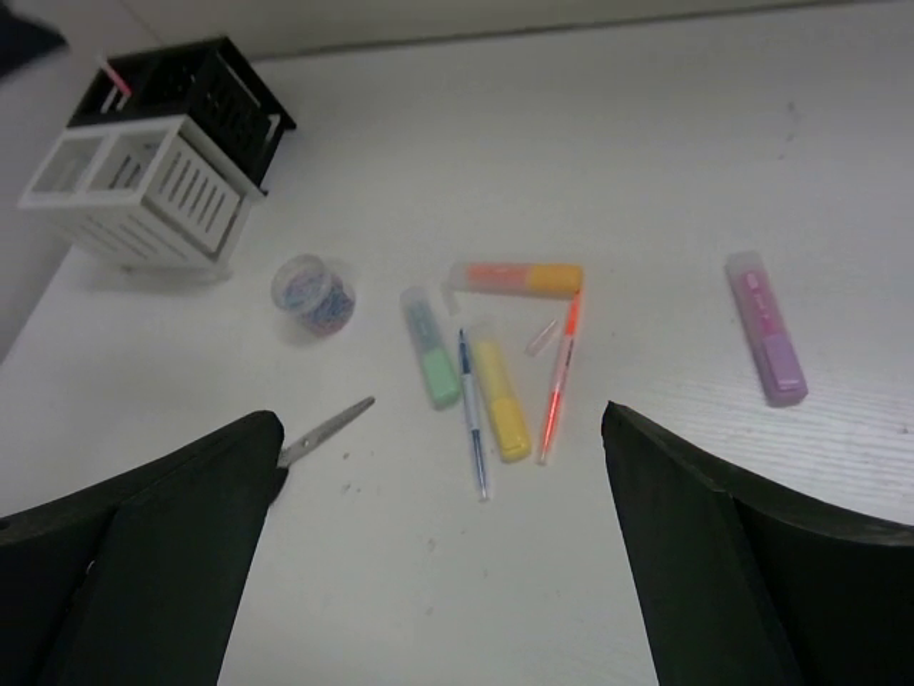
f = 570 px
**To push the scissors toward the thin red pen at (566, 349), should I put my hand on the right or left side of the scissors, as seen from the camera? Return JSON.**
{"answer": "left"}

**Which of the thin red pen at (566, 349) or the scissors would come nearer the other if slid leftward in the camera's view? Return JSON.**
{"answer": "the thin red pen"}

